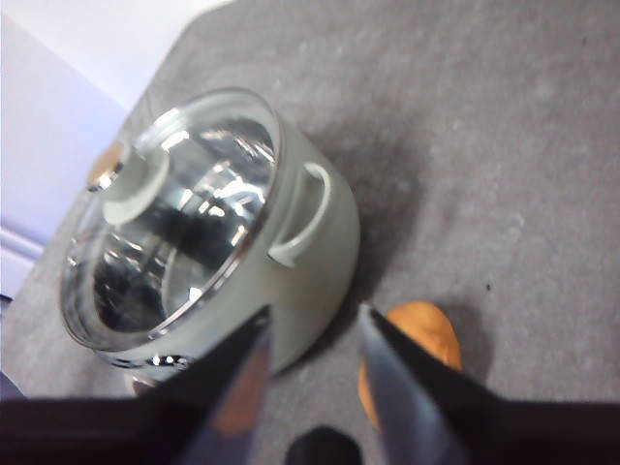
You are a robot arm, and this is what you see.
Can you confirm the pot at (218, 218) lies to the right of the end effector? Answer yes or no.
No
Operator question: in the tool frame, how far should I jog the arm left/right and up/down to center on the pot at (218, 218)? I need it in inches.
The gripper should go 4in to the left and 3in down.
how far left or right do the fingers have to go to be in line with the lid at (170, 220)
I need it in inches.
That's 6in to the left.
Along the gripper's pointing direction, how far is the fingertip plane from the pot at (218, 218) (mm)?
316mm or so.
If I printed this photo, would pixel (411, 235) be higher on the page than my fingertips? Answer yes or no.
Yes.
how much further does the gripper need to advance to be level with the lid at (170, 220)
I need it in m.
Around 0.31m forward.
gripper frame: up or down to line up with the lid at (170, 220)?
The gripper should go down.
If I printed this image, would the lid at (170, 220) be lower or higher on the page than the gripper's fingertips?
The lid at (170, 220) is higher in the image.
